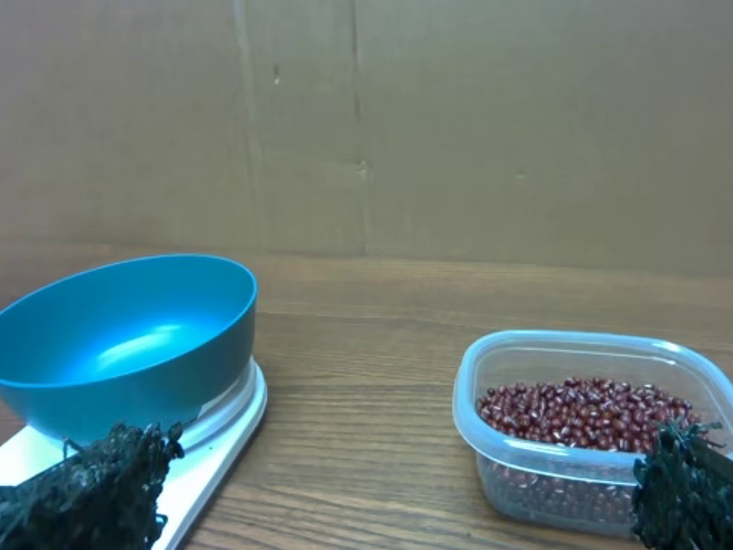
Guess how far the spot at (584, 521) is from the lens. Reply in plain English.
About 26.2 cm.
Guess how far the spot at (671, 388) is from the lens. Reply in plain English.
About 30.5 cm.
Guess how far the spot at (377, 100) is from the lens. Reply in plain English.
About 57.3 cm.
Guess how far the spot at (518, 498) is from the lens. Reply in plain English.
About 26.7 cm.
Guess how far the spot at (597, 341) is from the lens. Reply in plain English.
About 32.2 cm.
